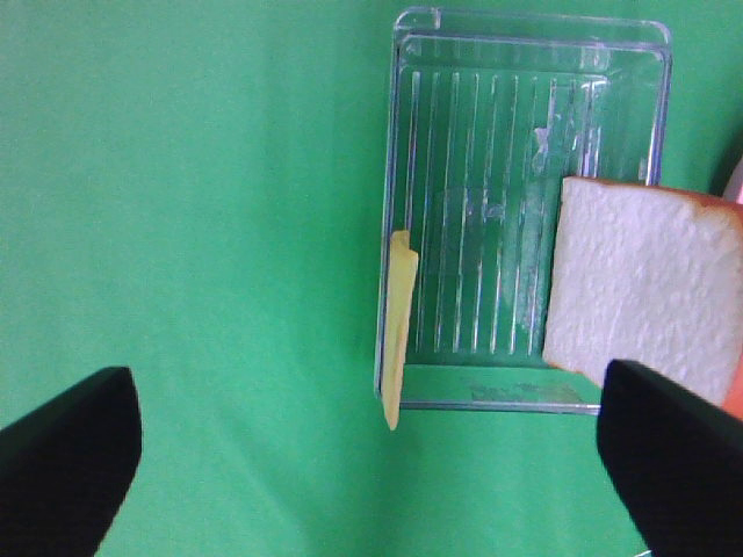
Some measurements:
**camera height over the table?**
325 mm

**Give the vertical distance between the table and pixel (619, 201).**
58 mm

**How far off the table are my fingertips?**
210 mm

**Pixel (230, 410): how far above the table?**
0 mm

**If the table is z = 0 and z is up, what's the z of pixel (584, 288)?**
39 mm

